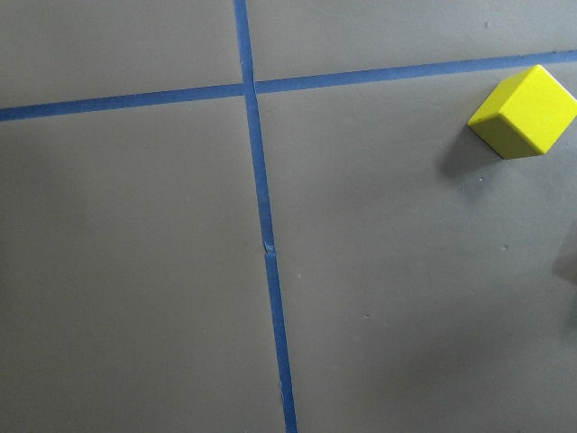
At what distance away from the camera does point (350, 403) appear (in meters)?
0.37

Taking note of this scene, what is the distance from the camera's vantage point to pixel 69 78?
0.33m

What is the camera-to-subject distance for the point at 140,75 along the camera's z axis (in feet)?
1.10

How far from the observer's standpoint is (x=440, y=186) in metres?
0.36

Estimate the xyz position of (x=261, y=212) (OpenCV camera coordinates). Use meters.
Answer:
(-0.023, -0.005, 0.350)

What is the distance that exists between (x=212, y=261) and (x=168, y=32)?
0.19 meters

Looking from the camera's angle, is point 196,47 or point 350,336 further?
point 350,336

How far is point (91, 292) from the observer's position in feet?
1.13

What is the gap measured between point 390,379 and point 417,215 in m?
0.15

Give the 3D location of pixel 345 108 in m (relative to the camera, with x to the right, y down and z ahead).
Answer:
(0.047, -0.092, 0.349)

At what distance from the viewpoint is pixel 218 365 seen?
14.01 inches

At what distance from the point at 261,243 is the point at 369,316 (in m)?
0.11

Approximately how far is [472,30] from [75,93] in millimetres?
331

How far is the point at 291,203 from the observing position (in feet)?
1.15

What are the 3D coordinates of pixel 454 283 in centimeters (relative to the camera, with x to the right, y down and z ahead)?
(14.5, 5.7, 36.7)

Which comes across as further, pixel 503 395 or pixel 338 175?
pixel 503 395

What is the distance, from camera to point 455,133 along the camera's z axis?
1.173ft

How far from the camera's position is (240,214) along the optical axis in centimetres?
34.9

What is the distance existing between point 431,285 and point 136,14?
331mm

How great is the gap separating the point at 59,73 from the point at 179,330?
0.749 feet

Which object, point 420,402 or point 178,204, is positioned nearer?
point 178,204
